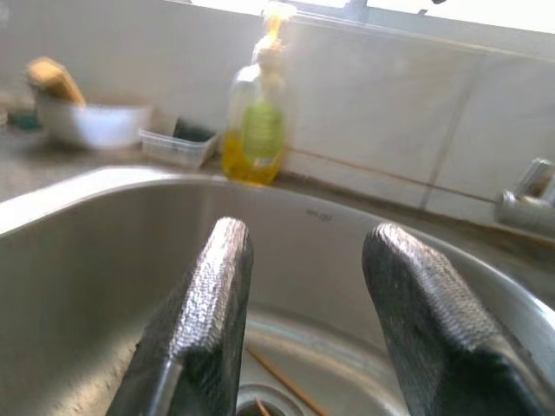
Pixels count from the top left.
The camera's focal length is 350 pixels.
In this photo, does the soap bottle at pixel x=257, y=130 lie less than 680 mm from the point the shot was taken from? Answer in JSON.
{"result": true}
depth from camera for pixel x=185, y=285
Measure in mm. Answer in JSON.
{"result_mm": 68}
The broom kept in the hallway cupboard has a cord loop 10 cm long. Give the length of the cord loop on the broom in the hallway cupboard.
10 cm
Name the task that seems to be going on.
picking something out of a sink
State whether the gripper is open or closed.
open
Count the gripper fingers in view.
two
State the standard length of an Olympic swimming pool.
50 metres
